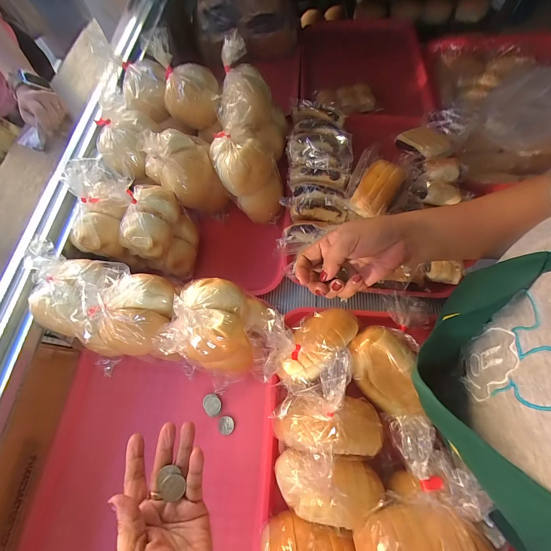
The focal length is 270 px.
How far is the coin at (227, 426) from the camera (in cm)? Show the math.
Edge pixels: (226, 415), (226, 436)
Actual size: about 3.0 cm
Apparent size = 436 - 415 = 21 px
Depth = focal length * actual size / apparent size = 270 * 3.0 / 21 = 38.6 cm
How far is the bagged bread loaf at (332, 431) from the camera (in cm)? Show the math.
Edge pixels: (273, 420), (383, 428)
Actual size: about 12.9 cm
Apparent size = sqrt((383 - 273)^2 + (428 - 420)^2) = 110 px
Depth = focal length * actual size / apparent size = 270 * 12.9 / 110 = 31.7 cm
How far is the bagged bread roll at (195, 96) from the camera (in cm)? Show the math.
Edge pixels: (195, 63), (195, 129)
Actual size: about 11.9 cm
Apparent size = 129 - 63 = 66 px
Depth = focal length * actual size / apparent size = 270 * 11.9 / 66 = 48.7 cm
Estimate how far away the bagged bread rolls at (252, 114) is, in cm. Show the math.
Edge pixels: (244, 42), (238, 207)
Actual size: about 28.3 cm
Apparent size = sqrt((244 - 238)^2 + (207 - 42)^2) = 165 px
Depth = focal length * actual size / apparent size = 270 * 28.3 / 165 = 46.3 cm
